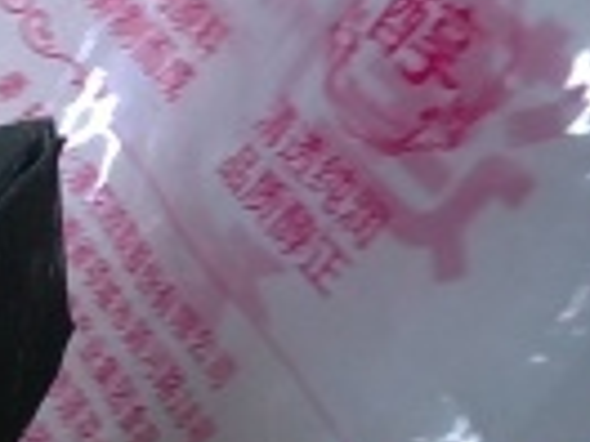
distance from camera to the bag located at (377,73) (cm)? Leave out the unit.
8.8
distance from camera to point (529,69) (cm)? Leave out the unit.
8.1
distance from camera to point (100,408) (cm)? Leave out the unit.
9.2
distance from camera to point (538,247) (cm)? Leave out the unit.
8.2
